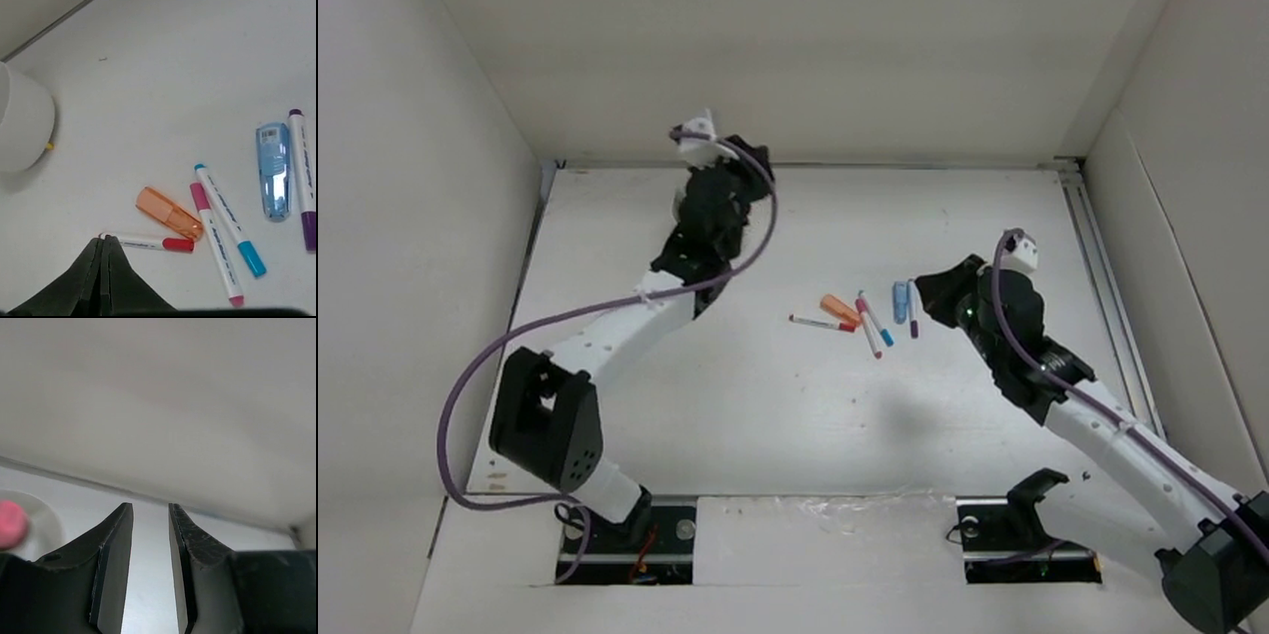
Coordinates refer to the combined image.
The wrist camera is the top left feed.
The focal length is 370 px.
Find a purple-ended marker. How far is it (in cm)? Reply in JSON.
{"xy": [305, 180], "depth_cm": 30.5}
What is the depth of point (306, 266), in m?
0.30
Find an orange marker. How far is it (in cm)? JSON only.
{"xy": [170, 212], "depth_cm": 38.0}
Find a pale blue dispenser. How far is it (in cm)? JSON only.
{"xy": [273, 170], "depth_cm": 31.9}
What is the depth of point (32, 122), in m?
0.51
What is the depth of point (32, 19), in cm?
65.5
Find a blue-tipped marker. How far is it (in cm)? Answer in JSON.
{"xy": [229, 220], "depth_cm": 34.0}
